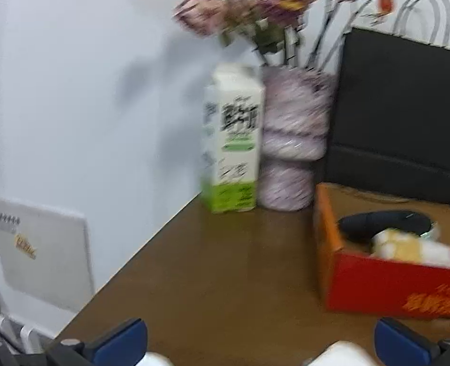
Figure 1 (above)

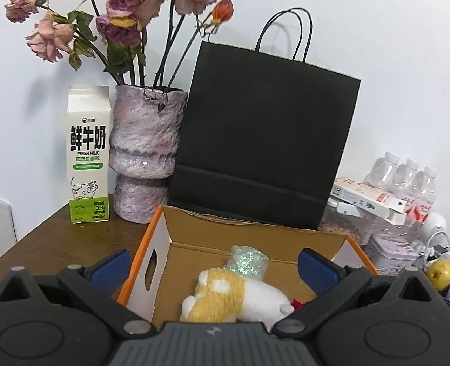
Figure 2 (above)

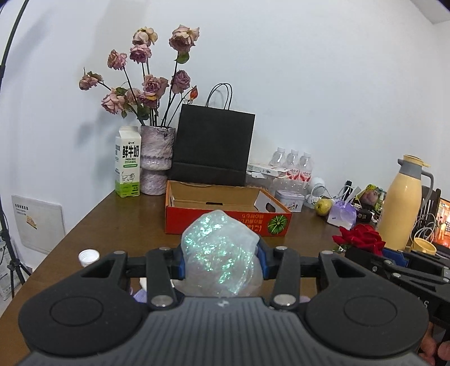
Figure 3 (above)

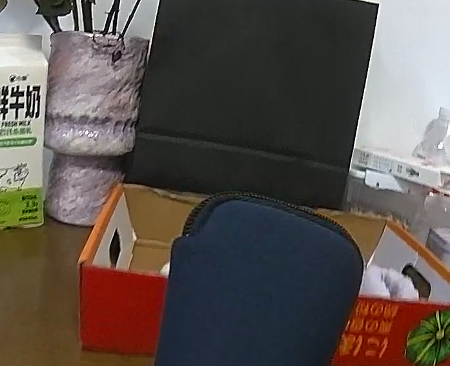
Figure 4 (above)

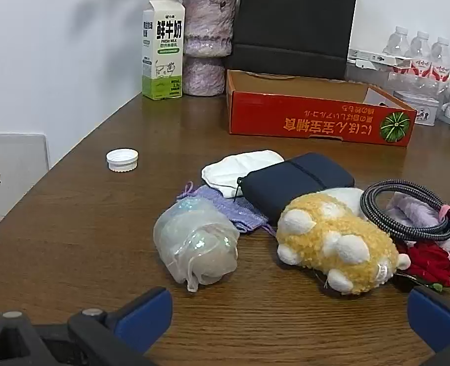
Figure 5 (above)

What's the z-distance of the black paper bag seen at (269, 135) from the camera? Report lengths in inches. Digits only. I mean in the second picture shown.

15.5

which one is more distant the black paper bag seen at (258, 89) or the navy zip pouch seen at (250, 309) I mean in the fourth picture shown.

black paper bag

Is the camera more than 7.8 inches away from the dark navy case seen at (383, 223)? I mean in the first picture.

Yes

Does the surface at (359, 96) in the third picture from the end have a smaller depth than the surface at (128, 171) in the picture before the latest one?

No

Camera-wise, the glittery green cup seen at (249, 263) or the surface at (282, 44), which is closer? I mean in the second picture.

glittery green cup seen at (249, 263)

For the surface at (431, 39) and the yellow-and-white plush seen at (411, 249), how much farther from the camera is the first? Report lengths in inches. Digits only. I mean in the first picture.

6.9

